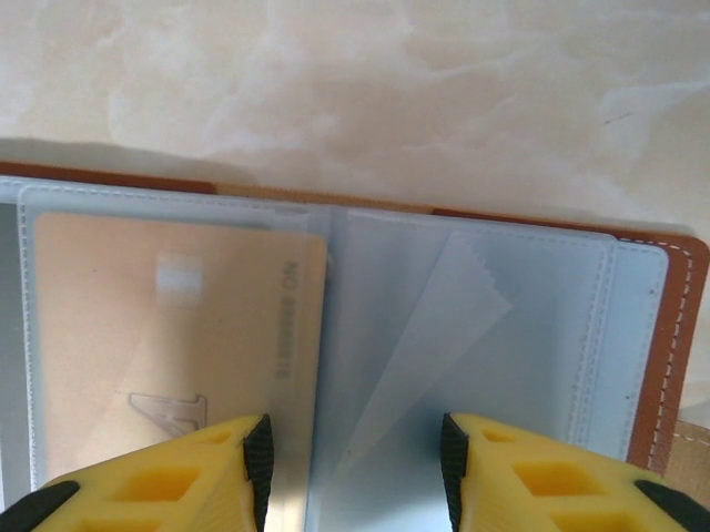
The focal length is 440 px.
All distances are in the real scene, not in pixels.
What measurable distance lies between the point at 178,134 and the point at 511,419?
90 millimetres

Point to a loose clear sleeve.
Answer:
(433,334)

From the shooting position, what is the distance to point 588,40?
3.27 inches

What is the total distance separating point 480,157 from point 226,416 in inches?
2.92

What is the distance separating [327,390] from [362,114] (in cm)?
5.6

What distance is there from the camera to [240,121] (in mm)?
87

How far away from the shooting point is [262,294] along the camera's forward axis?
87 mm

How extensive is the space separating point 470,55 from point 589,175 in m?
0.03

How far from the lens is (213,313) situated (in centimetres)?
8.7

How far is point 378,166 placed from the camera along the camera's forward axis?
0.288 ft

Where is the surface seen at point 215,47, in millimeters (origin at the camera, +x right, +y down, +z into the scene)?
(-27, -44, 84)

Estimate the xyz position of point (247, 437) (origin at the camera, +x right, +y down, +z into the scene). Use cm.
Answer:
(-1.9, 3.0, 7.9)

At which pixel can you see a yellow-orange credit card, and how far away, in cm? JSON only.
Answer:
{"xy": [168, 321], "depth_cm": 8.7}

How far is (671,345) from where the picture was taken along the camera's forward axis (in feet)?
0.29

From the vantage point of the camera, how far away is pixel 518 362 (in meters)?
0.09

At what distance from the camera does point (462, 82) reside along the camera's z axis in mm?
85
